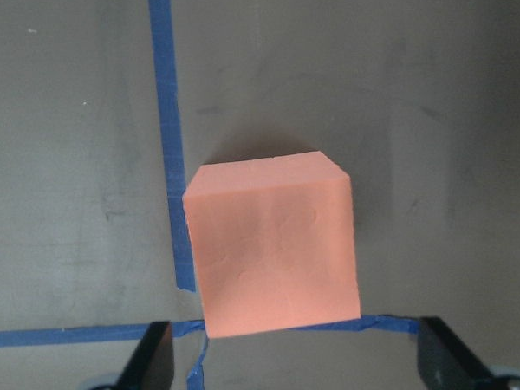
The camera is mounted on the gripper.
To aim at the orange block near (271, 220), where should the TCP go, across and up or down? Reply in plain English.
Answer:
The lateral and vertical move bringing the gripper in line with the orange block near (271, 220) is 0.9 cm to the left and 4.5 cm up.
